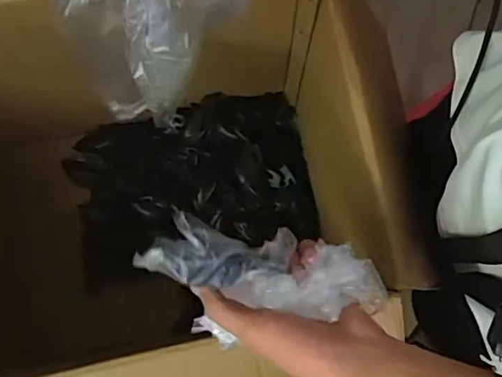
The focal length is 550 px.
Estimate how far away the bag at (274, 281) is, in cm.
39.7
